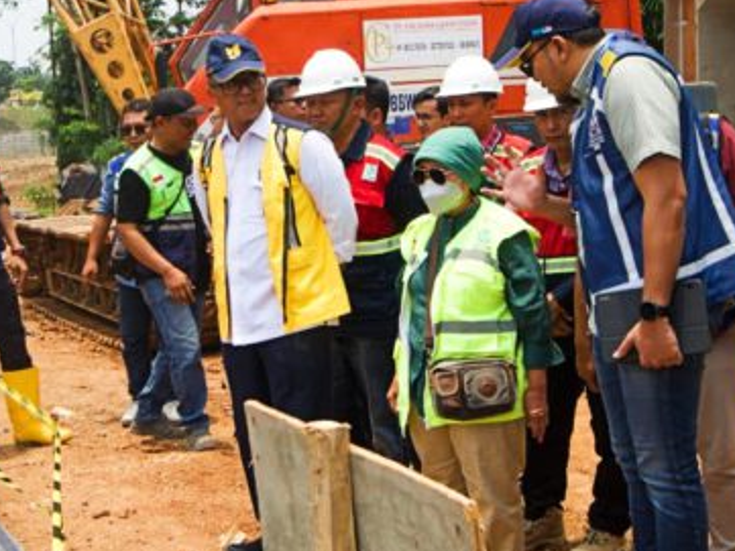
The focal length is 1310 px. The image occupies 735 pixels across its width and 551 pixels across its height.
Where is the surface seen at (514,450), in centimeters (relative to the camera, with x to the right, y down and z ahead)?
(44, 53, 408)

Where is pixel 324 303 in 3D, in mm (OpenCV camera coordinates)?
(-147, 96, 4464)

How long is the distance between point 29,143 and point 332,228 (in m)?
54.6

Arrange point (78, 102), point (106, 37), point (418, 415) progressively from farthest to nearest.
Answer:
point (78, 102), point (106, 37), point (418, 415)

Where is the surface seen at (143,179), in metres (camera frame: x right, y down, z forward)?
(-1.10, -0.47, 6.37)

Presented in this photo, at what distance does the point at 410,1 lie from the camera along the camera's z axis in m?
9.07

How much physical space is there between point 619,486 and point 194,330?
273 centimetres

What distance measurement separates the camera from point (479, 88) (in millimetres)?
4937

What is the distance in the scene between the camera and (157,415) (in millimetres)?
7469

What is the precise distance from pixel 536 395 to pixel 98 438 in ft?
12.6

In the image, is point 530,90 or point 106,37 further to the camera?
point 106,37

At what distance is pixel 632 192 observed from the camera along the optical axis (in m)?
3.43

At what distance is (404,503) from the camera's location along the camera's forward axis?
1928 mm

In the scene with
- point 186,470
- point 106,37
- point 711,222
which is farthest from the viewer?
point 106,37

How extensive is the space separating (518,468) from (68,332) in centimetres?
791

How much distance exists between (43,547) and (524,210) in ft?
8.31

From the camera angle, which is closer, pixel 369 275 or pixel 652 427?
pixel 652 427

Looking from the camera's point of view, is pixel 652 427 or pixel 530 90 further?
pixel 530 90

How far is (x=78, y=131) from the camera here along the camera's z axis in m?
26.9

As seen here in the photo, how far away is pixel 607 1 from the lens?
9594 mm

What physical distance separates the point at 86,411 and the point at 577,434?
3135 mm

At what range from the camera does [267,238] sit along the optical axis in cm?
448

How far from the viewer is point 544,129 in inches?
174
